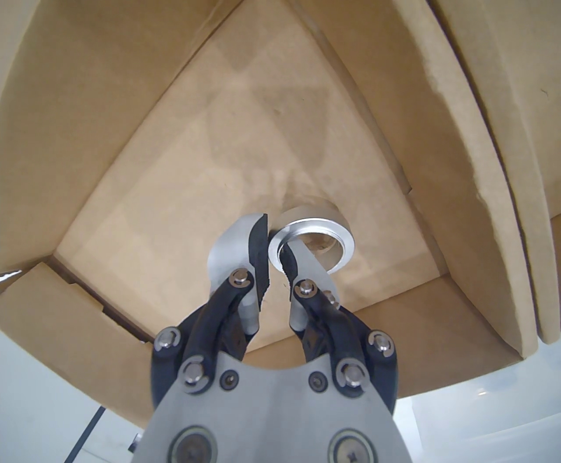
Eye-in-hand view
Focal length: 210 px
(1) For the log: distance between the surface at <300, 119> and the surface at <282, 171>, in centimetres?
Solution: 2.9 cm
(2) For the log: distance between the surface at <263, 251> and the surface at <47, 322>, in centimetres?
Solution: 22.4 cm
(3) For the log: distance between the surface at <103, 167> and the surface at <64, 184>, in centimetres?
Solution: 2.6 cm
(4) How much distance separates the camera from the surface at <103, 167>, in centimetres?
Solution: 14.0 cm
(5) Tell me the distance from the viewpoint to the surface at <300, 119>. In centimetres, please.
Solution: 11.3 cm
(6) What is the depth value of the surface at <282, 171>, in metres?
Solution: 0.127 m
